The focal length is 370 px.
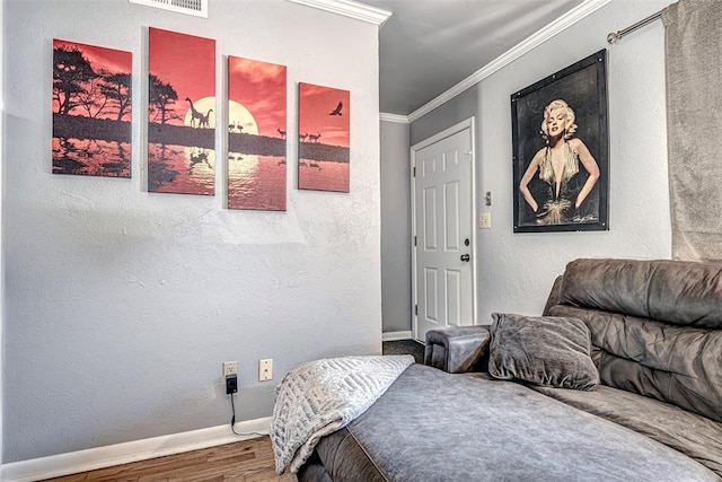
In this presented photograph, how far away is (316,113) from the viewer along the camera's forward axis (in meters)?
2.11

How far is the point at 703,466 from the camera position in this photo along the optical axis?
93 centimetres

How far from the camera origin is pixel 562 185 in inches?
90.4

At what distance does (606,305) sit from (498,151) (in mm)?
1538

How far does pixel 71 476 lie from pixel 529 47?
3.50 metres

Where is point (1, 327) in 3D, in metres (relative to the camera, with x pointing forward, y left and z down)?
(1.55, 1.50, 0.36)

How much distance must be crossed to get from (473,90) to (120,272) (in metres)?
2.83

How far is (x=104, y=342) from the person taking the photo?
67.1 inches

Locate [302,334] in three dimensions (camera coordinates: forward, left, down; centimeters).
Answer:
(208, 33, 52)

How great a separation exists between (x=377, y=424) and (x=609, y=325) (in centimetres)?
116

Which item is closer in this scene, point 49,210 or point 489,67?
point 49,210

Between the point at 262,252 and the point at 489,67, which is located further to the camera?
the point at 489,67

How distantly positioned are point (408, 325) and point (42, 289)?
3.12 metres

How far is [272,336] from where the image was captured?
6.61ft

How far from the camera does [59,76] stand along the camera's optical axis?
1639mm

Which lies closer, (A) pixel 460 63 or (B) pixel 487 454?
(B) pixel 487 454

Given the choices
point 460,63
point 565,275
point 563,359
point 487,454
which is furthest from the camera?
point 460,63

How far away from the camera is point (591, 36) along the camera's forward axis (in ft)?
7.09

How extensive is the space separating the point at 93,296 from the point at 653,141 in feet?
9.14

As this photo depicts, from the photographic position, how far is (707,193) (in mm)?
1615

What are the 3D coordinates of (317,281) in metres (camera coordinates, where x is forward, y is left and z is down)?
(2.13, 0.25, 0.23)

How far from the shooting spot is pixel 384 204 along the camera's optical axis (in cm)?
393

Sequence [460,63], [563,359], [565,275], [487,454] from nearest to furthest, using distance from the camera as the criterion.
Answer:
[487,454], [563,359], [565,275], [460,63]
